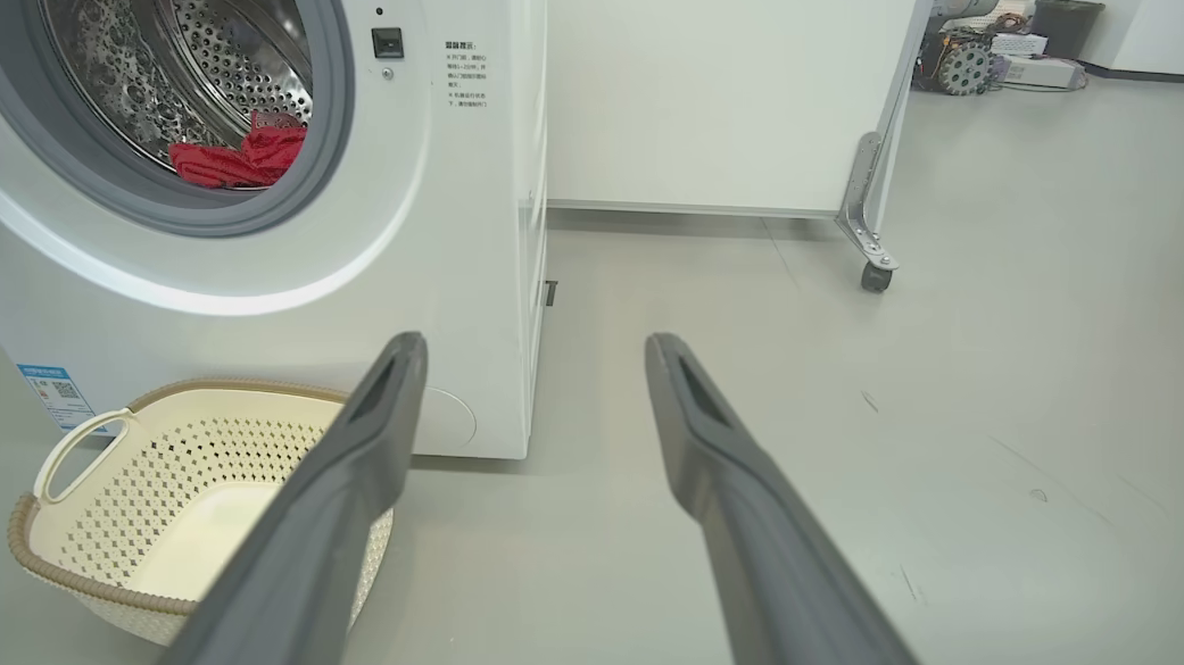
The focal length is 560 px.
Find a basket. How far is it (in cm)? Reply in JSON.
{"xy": [132, 539], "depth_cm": 51.9}
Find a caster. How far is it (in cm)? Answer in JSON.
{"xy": [875, 277], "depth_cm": 90.7}
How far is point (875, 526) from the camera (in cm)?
55.6
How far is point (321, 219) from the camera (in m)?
0.475
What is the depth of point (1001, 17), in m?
2.207
